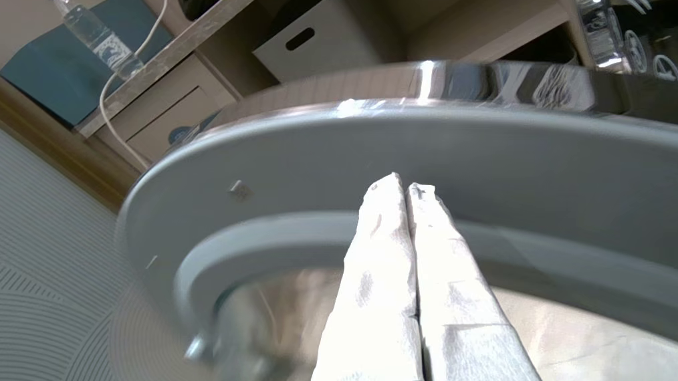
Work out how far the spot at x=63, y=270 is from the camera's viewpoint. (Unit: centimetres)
Close to 106.5cm.
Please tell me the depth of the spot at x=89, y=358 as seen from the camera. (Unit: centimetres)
Looks like 102.7cm.
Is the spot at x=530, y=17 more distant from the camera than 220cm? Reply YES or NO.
NO
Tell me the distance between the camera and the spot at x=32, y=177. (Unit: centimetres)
Looks like 110.4cm.
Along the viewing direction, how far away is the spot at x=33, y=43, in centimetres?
It's about 105.7cm away.
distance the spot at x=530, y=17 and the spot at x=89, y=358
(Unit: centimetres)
Looks like 125.3cm.
